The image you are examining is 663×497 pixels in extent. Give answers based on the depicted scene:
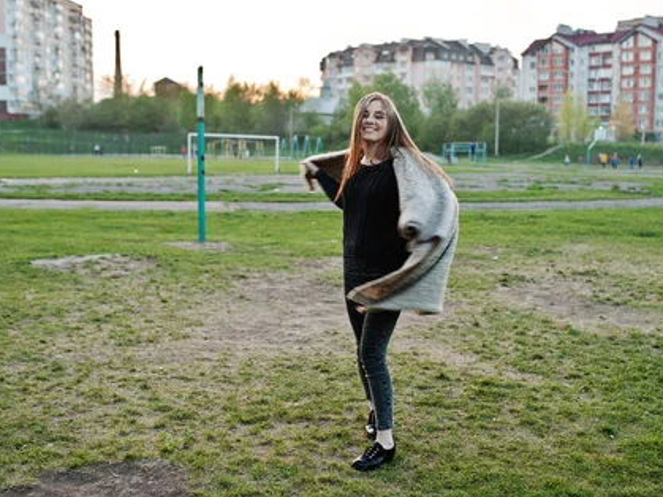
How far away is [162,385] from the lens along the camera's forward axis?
5.65 meters

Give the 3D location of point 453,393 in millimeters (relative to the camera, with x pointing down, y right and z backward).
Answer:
(1024, 862, -5477)

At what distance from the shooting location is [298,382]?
18.8 feet

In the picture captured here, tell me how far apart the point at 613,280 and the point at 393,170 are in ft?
21.4

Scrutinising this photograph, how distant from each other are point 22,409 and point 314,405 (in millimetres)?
1865

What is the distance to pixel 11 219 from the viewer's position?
16553 mm

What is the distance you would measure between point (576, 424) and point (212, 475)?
88.6 inches

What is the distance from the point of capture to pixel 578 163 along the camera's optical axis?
76.8 meters

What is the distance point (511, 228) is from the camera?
623 inches

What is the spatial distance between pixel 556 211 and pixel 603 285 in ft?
35.1

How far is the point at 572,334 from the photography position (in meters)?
7.05

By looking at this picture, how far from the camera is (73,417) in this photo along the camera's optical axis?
16.4ft

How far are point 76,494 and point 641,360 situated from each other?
14.5 ft

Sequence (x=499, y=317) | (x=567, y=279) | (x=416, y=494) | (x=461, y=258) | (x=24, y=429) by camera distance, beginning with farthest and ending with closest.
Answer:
(x=461, y=258), (x=567, y=279), (x=499, y=317), (x=24, y=429), (x=416, y=494)

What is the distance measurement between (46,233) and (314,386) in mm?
10021

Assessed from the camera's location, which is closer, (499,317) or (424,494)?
(424,494)

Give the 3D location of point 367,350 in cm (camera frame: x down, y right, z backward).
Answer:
(57, 20, -435)

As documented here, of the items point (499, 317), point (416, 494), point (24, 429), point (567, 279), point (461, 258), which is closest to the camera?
point (416, 494)

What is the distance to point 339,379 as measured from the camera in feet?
19.1

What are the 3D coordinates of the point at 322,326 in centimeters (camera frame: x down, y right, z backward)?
(75, -9, -747)

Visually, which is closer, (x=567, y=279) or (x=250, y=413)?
(x=250, y=413)

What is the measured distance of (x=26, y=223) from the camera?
15761mm

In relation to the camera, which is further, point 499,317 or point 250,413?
point 499,317
